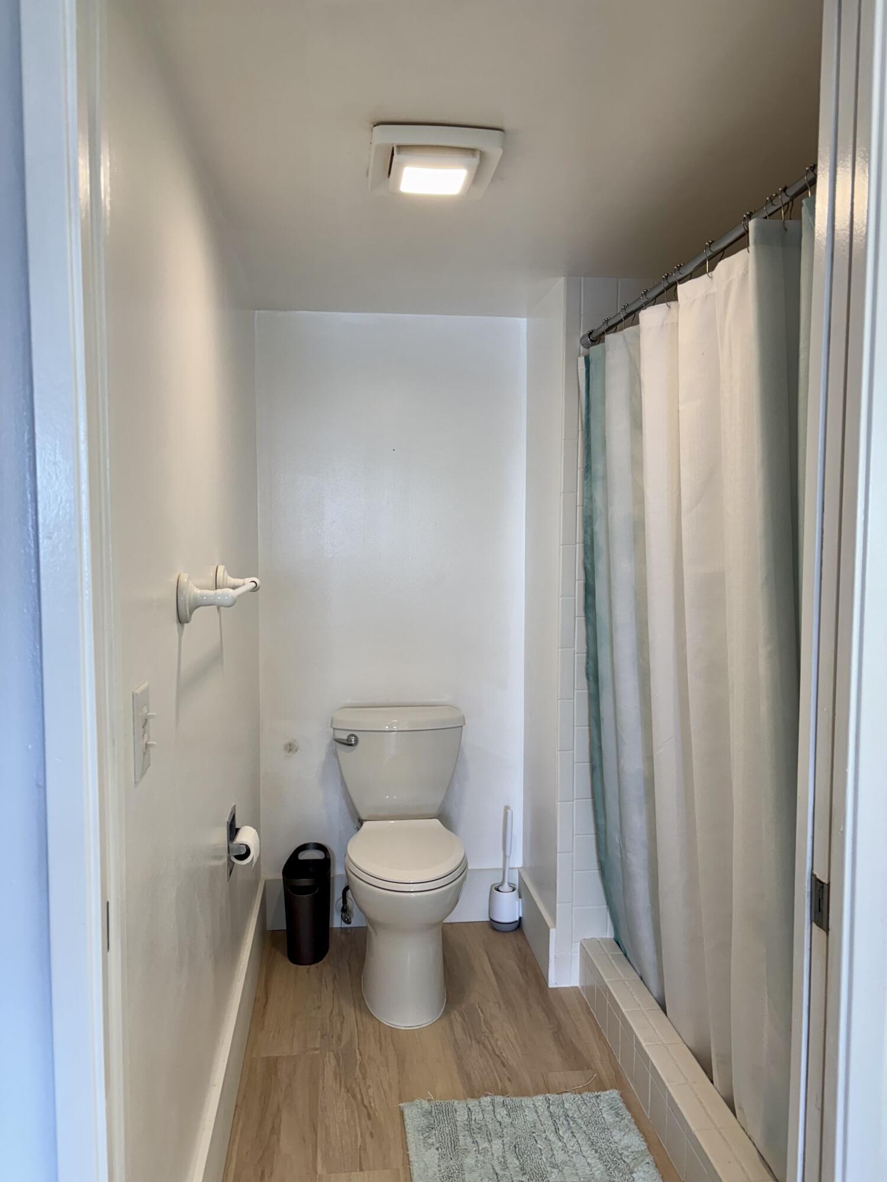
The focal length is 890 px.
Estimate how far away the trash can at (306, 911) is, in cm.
292.0
